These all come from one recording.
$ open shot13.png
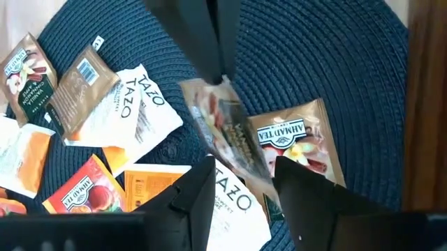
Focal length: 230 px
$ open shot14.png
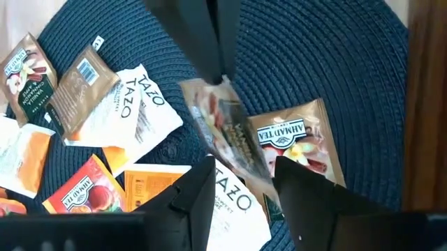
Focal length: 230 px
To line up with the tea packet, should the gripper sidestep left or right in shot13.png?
Left
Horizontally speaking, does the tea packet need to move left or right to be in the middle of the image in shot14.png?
Right
